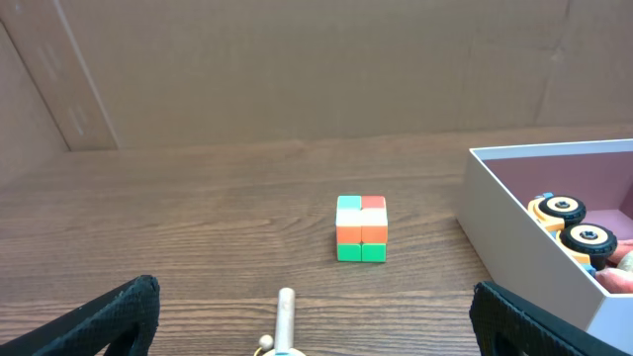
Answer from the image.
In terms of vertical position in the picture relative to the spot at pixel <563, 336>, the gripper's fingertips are further up.
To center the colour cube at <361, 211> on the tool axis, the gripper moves 4 centimeters to the right and 10 centimeters down.
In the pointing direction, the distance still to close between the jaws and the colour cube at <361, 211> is 20 centimeters.
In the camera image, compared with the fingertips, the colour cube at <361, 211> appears higher.
